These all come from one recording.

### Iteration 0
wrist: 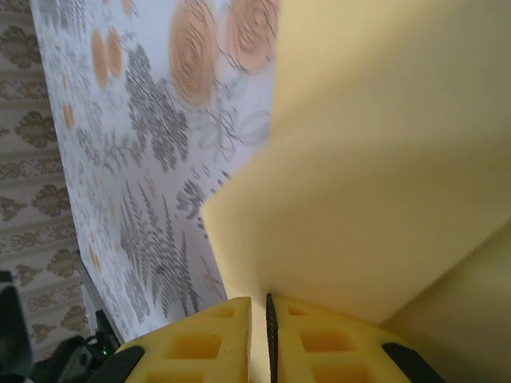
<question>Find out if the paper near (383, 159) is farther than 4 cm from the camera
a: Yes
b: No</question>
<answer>a: Yes</answer>
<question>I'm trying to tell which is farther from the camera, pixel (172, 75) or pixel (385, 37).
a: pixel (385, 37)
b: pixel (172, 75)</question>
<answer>b: pixel (172, 75)</answer>
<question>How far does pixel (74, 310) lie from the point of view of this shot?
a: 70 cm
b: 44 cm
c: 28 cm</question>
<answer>a: 70 cm</answer>
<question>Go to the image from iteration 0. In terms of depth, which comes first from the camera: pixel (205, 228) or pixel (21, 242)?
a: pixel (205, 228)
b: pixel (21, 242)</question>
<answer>a: pixel (205, 228)</answer>
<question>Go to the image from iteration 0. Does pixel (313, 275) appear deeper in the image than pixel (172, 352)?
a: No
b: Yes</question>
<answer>b: Yes</answer>

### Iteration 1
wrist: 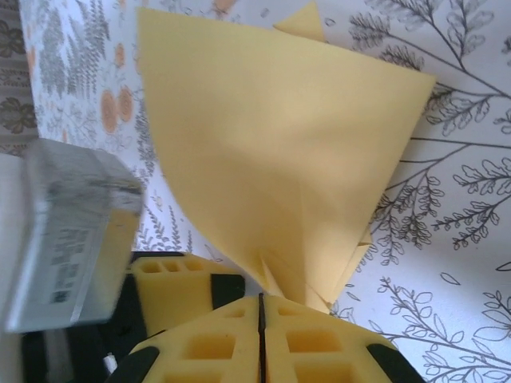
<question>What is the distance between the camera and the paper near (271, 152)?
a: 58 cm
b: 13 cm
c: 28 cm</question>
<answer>b: 13 cm</answer>
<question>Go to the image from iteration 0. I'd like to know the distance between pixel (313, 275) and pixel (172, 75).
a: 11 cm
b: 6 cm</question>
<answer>a: 11 cm</answer>

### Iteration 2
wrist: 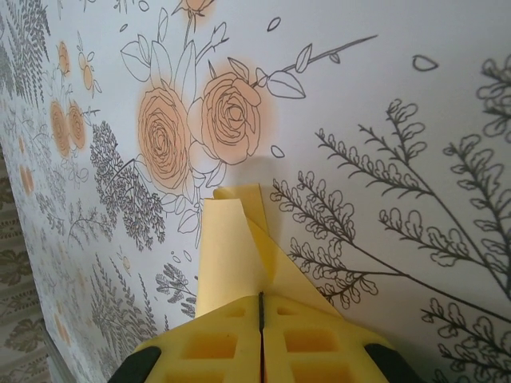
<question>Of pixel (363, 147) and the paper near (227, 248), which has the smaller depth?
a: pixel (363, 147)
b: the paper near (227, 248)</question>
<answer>a: pixel (363, 147)</answer>
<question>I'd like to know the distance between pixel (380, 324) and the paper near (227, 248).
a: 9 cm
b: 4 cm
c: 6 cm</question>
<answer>b: 4 cm</answer>
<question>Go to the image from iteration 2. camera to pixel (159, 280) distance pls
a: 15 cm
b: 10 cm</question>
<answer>a: 15 cm</answer>

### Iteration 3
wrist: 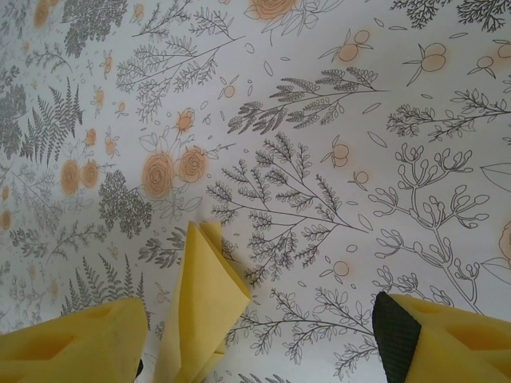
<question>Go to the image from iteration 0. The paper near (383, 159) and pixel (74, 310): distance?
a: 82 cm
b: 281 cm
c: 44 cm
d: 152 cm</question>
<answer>a: 82 cm</answer>

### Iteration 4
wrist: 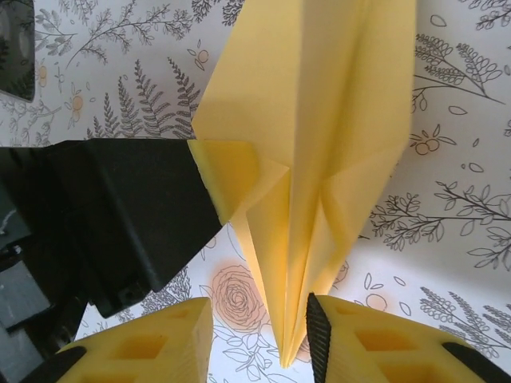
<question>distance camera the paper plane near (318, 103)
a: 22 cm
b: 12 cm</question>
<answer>b: 12 cm</answer>
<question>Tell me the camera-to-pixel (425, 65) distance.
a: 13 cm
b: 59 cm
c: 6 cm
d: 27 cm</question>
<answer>a: 13 cm</answer>

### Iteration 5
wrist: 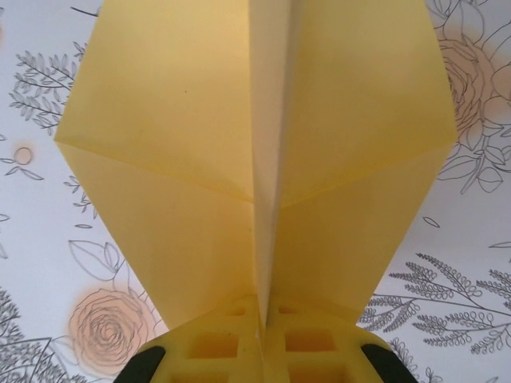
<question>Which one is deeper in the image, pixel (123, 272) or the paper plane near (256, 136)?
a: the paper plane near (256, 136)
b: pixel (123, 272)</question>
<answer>b: pixel (123, 272)</answer>
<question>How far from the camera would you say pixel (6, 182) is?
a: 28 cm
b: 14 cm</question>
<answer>b: 14 cm</answer>
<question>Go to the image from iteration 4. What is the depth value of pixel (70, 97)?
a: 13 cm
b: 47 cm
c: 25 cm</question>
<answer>c: 25 cm</answer>
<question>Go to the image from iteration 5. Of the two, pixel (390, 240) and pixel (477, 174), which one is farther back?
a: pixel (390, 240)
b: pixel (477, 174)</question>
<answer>b: pixel (477, 174)</answer>
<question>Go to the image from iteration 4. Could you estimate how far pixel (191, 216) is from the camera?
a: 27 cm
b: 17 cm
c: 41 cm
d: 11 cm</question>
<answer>d: 11 cm</answer>
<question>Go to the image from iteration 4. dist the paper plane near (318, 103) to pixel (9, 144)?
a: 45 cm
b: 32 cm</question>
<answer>b: 32 cm</answer>
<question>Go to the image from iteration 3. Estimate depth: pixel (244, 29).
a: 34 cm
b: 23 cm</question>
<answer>b: 23 cm</answer>
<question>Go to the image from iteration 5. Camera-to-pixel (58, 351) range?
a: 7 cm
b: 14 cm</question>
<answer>b: 14 cm</answer>
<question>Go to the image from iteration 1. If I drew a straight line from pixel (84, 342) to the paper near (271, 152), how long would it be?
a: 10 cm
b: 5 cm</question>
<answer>a: 10 cm</answer>
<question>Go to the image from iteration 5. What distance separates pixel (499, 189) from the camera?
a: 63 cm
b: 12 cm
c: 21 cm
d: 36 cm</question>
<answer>b: 12 cm</answer>
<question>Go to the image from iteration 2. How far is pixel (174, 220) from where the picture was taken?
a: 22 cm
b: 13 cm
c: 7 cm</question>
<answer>b: 13 cm</answer>
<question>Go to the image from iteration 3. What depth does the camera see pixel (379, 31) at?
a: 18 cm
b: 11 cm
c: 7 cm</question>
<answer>a: 18 cm</answer>
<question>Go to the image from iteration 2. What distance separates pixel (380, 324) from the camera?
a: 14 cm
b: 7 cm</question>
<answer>b: 7 cm</answer>
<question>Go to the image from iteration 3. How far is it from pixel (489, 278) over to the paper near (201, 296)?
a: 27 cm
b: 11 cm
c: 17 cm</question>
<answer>c: 17 cm</answer>
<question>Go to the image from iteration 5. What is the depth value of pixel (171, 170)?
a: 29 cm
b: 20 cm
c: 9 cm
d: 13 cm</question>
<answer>c: 9 cm</answer>
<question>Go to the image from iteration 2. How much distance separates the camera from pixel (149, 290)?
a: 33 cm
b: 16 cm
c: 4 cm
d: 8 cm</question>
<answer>b: 16 cm</answer>
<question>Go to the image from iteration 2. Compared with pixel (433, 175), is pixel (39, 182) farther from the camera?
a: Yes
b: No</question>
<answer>a: Yes</answer>
